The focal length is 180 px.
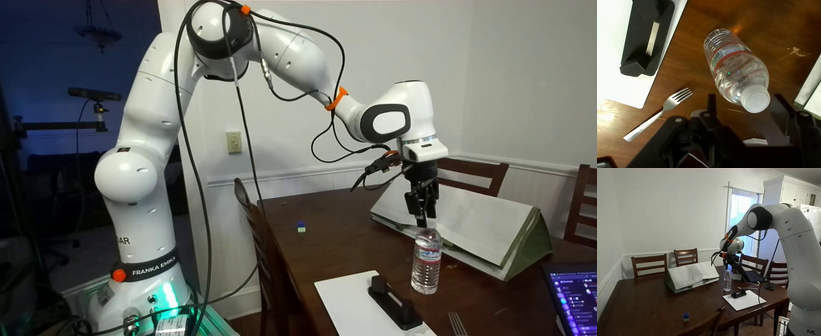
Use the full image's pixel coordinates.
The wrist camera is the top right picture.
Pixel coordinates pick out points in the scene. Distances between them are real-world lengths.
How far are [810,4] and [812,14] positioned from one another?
0.065 feet

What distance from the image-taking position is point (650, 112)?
395mm

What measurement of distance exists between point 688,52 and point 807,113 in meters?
0.253

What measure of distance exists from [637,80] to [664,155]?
0.291 m

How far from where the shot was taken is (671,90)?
1.230 ft

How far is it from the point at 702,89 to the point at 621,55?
0.168m

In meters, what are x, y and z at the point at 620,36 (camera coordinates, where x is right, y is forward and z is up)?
(-0.151, 0.309, 0.081)

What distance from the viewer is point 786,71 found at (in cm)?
38.6

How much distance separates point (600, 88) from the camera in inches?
13.88

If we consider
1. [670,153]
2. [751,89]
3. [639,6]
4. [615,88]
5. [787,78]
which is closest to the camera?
[670,153]

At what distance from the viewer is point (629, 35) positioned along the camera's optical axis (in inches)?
11.72

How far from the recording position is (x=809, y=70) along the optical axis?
1.284ft

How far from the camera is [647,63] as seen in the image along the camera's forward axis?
308mm

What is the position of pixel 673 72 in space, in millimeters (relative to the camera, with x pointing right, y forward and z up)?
(-70, 356, 22)

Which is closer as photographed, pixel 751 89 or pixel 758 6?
pixel 751 89

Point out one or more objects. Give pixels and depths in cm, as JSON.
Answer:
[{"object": "fork", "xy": [662, 113], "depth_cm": 39.3}]

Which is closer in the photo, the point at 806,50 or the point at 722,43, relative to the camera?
the point at 722,43

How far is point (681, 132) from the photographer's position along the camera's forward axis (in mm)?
108
